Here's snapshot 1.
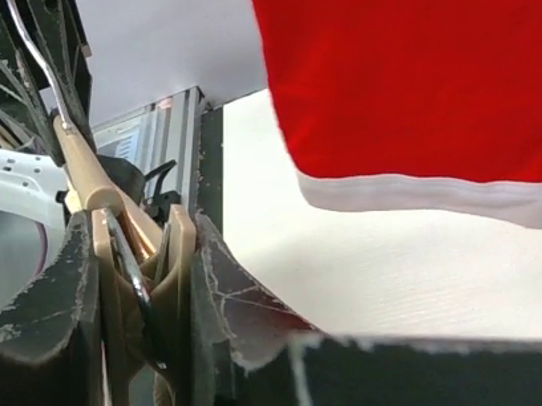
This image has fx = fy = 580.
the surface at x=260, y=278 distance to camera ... 0.578 m
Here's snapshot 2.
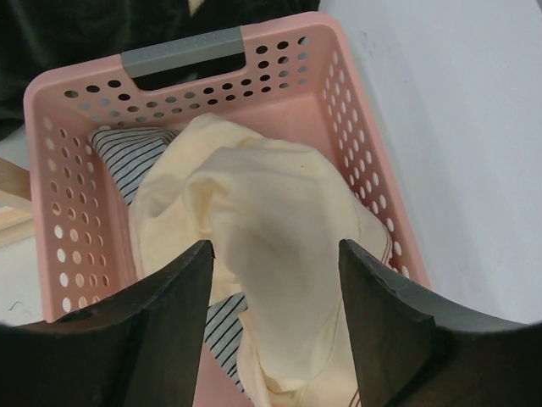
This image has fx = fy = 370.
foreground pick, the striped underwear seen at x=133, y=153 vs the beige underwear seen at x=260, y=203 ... The beige underwear
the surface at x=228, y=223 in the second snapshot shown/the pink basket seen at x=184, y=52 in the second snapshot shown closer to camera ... The surface at x=228, y=223 in the second snapshot shown
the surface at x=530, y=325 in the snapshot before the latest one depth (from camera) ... 0.462 m
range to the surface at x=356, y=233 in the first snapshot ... 0.571 m
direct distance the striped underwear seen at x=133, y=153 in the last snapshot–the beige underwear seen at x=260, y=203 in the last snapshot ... 0.137 m
